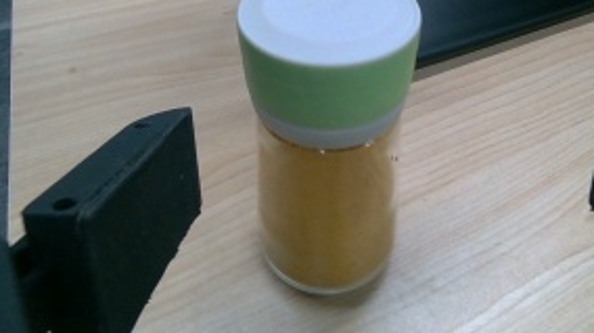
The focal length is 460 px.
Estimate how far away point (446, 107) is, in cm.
34.3
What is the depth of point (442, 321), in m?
0.23
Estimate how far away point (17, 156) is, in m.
0.30
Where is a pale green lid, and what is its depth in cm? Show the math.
Pixel: (327, 19)
Opposite edges: (243, 57), (415, 57)
Apparent span = 415 - 243 = 172 px
Actual span: about 5.7 cm
Distance = focal length * actual span / apparent span = 460 * 5.7 / 172 = 15.2 cm
